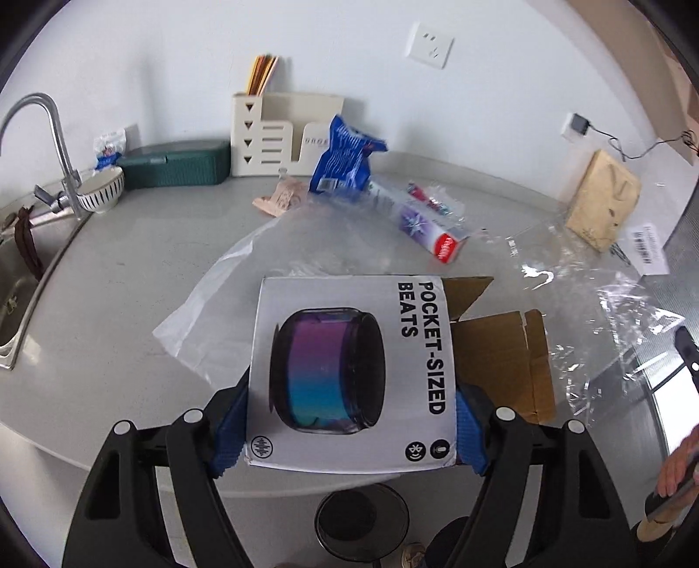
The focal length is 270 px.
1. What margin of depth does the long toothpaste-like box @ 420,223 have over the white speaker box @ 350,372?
~12.0 in
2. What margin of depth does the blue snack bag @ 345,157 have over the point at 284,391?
~11.6 in
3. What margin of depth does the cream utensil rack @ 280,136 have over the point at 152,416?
~10.0 in
